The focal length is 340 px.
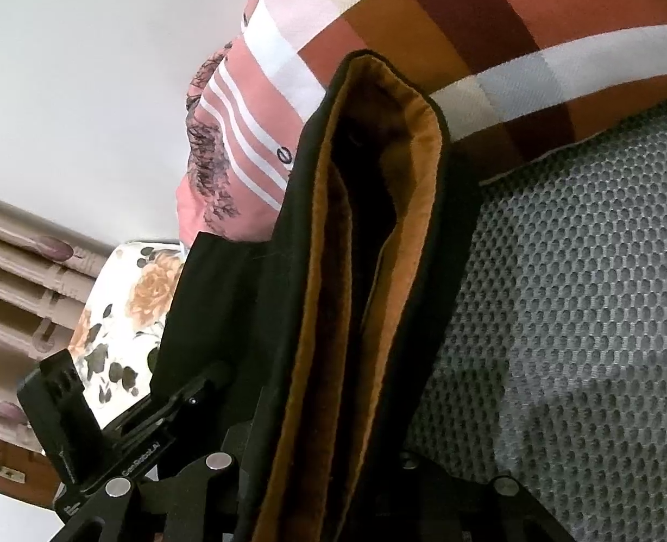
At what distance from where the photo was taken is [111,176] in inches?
26.29

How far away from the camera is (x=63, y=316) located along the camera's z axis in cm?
79.2

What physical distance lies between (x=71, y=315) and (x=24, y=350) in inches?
8.33

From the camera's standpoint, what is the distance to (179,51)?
409mm

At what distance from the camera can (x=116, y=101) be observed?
48.1cm

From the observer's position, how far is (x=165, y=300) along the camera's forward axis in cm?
67.6

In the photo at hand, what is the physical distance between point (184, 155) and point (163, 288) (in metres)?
0.306

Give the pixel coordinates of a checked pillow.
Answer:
(447, 35)

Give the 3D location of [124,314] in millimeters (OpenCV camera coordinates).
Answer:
(-491, 91, 672)

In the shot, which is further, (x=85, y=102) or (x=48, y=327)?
(x=48, y=327)

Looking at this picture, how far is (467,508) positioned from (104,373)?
0.779m

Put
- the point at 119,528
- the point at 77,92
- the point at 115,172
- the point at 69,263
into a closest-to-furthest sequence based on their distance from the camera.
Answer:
1. the point at 119,528
2. the point at 77,92
3. the point at 115,172
4. the point at 69,263

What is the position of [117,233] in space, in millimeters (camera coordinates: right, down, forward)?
(-669, -136, 884)

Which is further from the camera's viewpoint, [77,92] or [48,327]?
[48,327]

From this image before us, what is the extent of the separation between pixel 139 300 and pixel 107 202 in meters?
0.320

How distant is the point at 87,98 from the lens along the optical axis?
459 mm

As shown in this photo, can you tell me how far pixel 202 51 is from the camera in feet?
1.364

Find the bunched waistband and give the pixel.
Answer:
(366,279)

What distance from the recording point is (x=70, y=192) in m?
0.709
